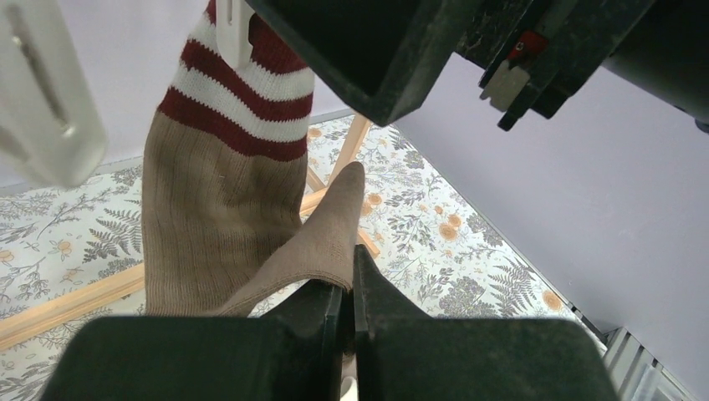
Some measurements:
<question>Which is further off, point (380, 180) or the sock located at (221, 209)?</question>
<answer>point (380, 180)</answer>
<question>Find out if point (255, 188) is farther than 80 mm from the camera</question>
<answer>Yes</answer>
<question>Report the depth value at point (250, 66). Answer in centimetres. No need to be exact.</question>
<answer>13</answer>
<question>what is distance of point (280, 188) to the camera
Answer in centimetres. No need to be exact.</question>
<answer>17</answer>
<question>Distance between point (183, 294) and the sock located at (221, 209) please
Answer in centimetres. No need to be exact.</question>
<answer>4</answer>
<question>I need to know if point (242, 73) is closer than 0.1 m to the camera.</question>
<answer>No</answer>
